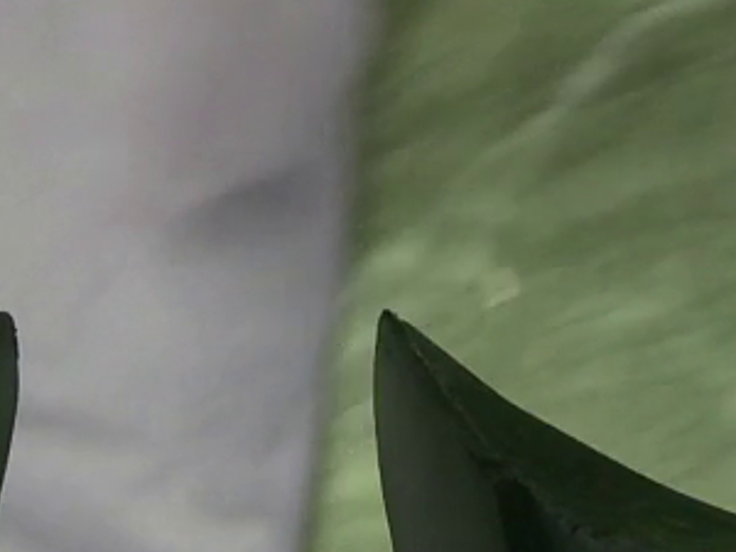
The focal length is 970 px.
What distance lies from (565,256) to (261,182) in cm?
6.0

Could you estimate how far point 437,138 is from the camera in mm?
184

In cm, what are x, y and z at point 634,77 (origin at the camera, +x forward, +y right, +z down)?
(17.8, 4.7, -3.5)

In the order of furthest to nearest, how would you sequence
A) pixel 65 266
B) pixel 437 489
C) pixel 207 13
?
pixel 65 266
pixel 207 13
pixel 437 489

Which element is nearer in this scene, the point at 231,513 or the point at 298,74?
the point at 298,74

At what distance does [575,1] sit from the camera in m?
0.174

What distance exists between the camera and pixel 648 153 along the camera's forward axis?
0.182 metres

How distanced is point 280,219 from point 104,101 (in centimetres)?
4.2

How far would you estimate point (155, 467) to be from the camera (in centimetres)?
21.3

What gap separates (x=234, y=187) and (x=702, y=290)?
0.297 ft

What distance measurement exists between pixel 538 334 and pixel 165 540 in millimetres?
96

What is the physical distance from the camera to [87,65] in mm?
182

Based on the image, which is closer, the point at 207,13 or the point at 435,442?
the point at 435,442

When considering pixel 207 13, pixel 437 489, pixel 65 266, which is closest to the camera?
pixel 437 489

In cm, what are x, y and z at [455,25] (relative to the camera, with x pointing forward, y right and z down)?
(17.6, 1.5, -4.5)

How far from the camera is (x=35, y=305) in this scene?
0.661 feet

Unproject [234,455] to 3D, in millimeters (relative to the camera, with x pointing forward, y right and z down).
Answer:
(211, -29, 39)

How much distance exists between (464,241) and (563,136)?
27 millimetres

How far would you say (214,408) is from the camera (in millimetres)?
207

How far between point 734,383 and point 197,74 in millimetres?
119

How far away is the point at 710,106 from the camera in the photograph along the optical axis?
17.9 cm

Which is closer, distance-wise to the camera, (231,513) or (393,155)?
(393,155)

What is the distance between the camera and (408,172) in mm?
186
